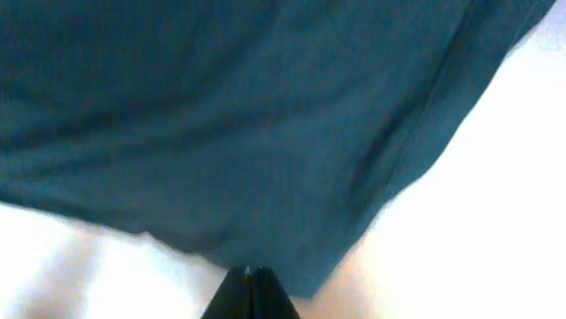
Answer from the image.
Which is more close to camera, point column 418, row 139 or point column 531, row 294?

I'd say point column 418, row 139.

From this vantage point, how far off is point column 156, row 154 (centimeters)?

That's 25.2 cm.

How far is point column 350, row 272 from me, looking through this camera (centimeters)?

Depth: 29.9 cm.

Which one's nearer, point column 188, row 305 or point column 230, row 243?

Point column 230, row 243, it seems.

